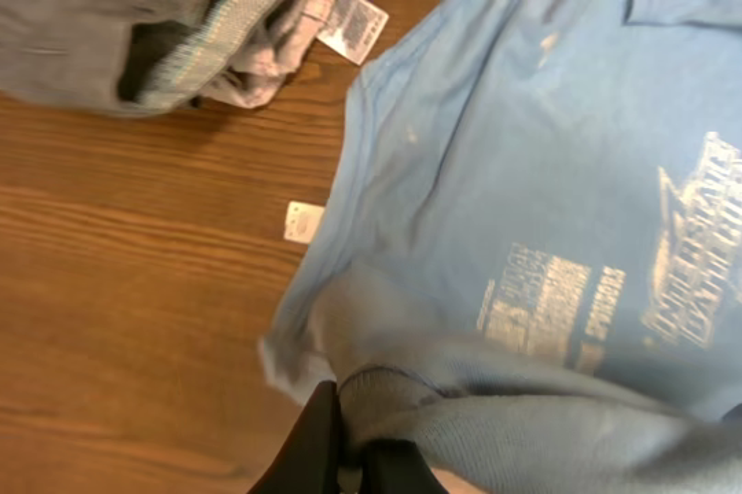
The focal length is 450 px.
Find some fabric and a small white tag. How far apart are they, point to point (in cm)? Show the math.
Fabric: pixel (564, 176), depth: about 27.6 cm
Small white tag: pixel (304, 213), depth: about 30.4 cm
Difference across the image: about 16.5 cm
Depth difference = 30.4 - 27.6 = 2.8 cm
Straight-line distance = sqrt(difference across the image^2 + depth difference^2) = sqrt(16.5^2 + 2.8^2) = 16.7 cm
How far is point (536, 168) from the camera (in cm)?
27.8
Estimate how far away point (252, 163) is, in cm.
30.9
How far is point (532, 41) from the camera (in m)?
0.273
